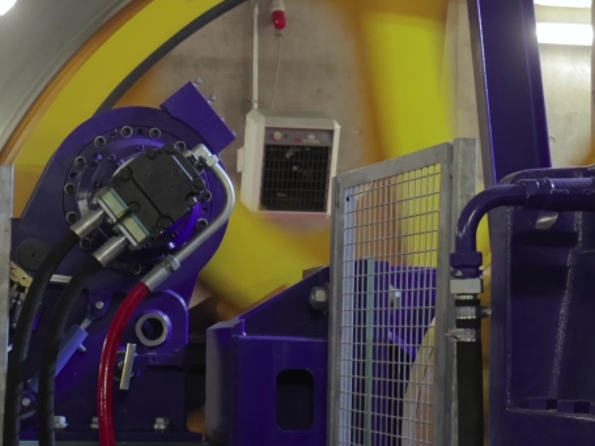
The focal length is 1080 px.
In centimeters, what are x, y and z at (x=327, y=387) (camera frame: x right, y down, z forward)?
(6, 34, 226)

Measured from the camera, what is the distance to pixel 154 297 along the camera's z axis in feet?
8.09

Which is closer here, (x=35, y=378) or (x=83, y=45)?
(x=35, y=378)

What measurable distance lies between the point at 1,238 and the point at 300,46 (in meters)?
3.51

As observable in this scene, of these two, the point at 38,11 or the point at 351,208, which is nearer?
the point at 351,208

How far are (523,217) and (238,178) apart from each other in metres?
3.21

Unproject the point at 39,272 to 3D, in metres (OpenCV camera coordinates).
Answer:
(-0.51, 0.10, 2.11)

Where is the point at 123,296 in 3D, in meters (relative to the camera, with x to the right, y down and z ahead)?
(-0.40, 0.17, 2.47)

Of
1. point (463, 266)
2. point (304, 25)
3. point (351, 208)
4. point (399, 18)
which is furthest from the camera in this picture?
point (304, 25)

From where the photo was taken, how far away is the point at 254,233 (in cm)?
322

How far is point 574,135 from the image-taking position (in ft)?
19.2

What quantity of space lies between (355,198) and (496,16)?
73 cm

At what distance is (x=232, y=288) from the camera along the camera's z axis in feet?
10.6

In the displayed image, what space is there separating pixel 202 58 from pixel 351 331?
3257mm

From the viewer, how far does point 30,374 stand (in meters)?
2.37

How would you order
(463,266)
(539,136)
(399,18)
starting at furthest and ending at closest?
1. (399,18)
2. (539,136)
3. (463,266)

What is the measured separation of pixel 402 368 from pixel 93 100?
1.25 meters

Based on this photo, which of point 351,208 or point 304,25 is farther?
point 304,25

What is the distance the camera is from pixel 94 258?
7.22ft

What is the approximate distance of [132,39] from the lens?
9.50 ft

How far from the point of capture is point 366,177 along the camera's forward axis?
6.96 ft

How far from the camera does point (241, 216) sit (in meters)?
3.22

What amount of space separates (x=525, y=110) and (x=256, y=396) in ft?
3.12
